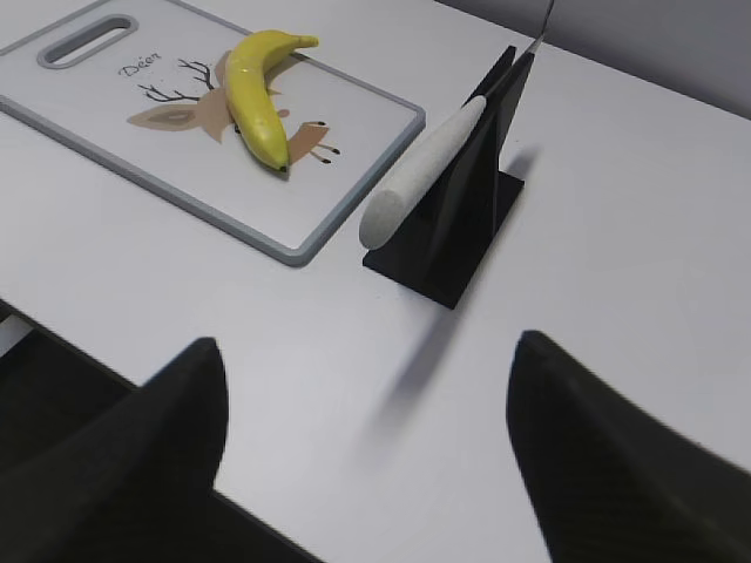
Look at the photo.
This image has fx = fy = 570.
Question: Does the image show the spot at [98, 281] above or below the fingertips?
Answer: Above.

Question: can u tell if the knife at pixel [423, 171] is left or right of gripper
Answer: Right.

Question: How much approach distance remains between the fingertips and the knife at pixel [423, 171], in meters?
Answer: Approximately 0.181 m.

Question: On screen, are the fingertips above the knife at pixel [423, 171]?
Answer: No.

